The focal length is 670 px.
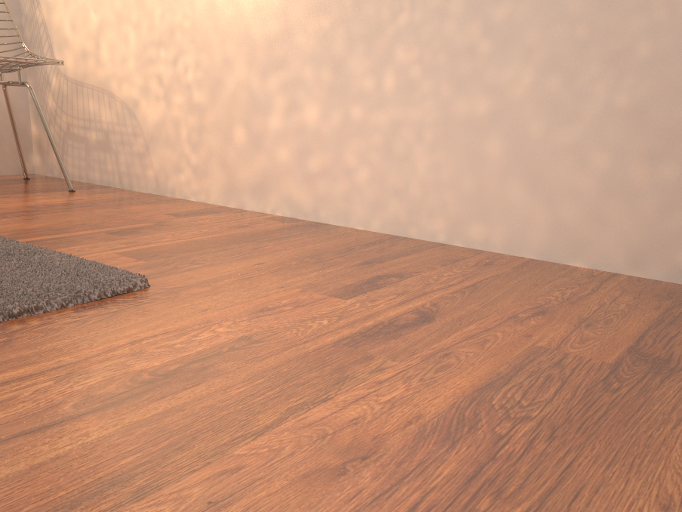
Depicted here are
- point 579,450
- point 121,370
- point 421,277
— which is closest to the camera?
point 579,450

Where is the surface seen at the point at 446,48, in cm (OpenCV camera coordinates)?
(28, -55, 187)

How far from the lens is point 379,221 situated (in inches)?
81.2

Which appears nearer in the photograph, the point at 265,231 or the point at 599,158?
the point at 599,158

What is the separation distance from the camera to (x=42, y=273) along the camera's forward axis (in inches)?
50.3

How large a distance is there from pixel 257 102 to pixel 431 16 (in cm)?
66

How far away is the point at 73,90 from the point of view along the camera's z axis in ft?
9.25

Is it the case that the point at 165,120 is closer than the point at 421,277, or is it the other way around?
the point at 421,277

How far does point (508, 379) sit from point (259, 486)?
1.48ft

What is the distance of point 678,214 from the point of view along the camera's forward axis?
1.60 m

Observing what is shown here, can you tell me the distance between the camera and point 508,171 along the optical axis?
1814 millimetres

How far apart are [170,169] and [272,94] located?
1.88 feet

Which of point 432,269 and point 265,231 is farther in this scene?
point 265,231

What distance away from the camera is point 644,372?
1005 millimetres

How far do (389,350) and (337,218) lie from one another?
115 centimetres

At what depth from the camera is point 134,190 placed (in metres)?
2.70

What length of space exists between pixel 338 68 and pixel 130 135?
1011mm

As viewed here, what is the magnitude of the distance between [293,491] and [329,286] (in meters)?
0.79

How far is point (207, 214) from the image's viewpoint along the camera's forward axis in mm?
2216

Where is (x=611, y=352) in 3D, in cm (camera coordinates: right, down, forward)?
(44, 16, 109)

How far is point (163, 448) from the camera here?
69 centimetres

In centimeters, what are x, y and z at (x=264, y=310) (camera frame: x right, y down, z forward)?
(-14, 10, 120)

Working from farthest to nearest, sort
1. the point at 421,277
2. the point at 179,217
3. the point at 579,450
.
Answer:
the point at 179,217 > the point at 421,277 > the point at 579,450
